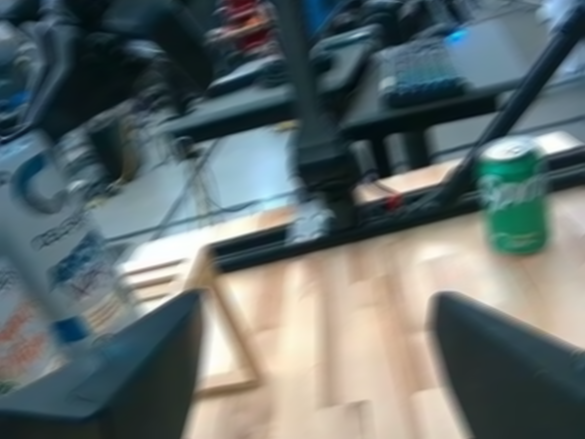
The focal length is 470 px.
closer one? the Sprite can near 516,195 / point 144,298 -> point 144,298
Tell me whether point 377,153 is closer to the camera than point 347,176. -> no
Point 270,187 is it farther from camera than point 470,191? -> yes
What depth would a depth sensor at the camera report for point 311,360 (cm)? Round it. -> approx. 50 centimeters
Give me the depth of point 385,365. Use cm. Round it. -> approx. 46 centimeters
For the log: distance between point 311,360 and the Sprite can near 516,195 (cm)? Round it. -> approx. 28 centimeters
